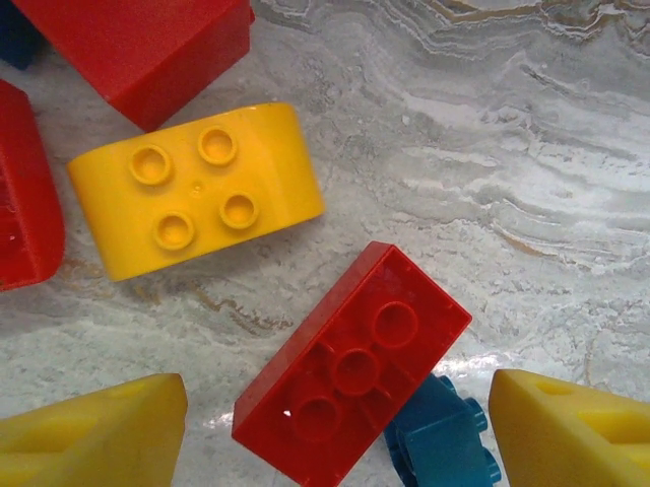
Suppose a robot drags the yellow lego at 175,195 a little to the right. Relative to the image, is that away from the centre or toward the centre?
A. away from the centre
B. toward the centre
B.

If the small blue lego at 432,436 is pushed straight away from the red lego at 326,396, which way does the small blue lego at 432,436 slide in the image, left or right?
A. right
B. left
A.

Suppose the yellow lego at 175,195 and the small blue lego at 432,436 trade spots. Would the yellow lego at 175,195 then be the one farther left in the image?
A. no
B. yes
A.

